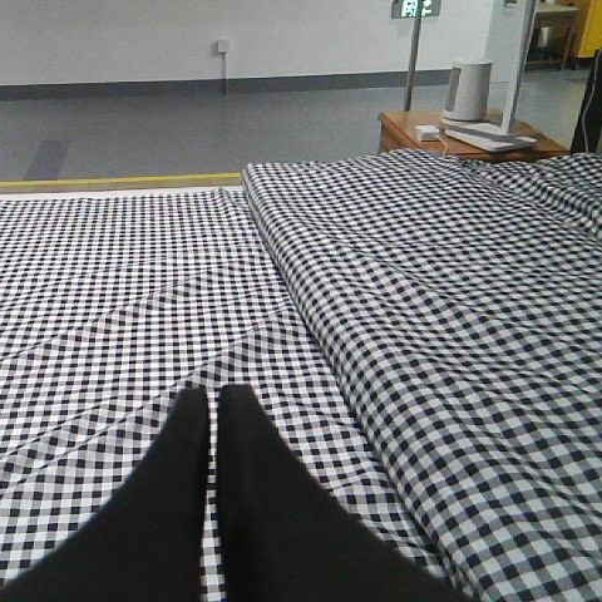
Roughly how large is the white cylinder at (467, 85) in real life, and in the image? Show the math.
Real size ≈ 17.9 cm
Edge pixels: (463, 121), (471, 60)
Size in the image = sqrt((471 - 463)^2 + (121 - 60)^2) = 62 px
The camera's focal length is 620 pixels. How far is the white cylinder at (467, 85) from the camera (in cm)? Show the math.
Distance = focal length * real size / size in the image = 620 * 17.9 / 62 = 179.0 cm
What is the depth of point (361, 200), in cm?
121.0
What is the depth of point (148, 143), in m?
3.75
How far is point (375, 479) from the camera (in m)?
0.67
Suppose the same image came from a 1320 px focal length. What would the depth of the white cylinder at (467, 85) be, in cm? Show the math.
Distance = focal length * real size / size in the image = 1320 * 17.9 / 62 = 381.1 cm
